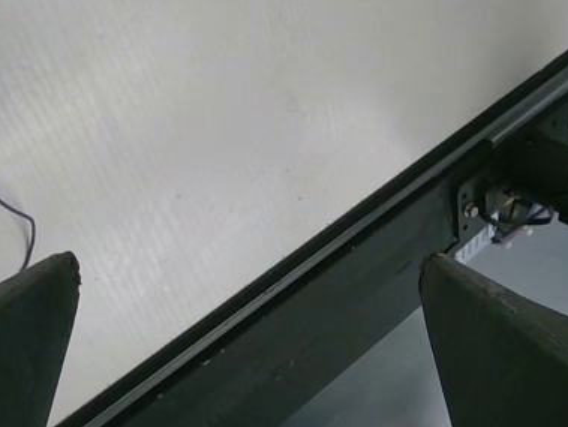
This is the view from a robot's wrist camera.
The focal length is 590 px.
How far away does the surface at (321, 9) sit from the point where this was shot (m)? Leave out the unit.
0.365
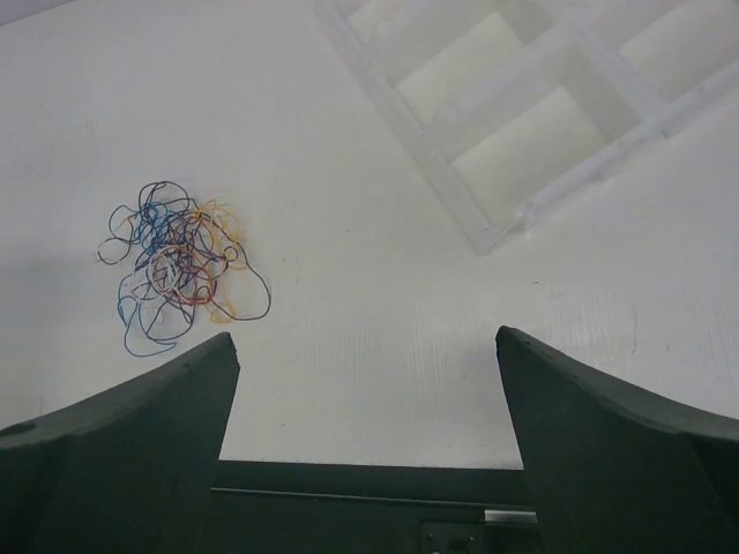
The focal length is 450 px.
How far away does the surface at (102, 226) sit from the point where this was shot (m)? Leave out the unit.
0.624
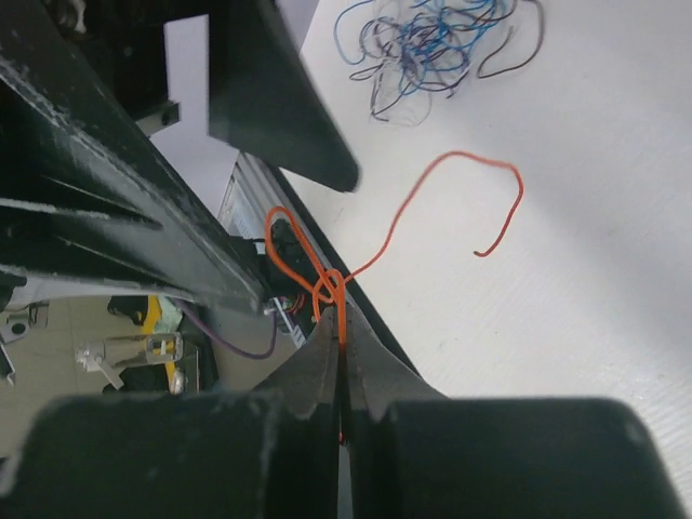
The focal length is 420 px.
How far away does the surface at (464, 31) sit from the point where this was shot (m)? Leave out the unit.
0.402
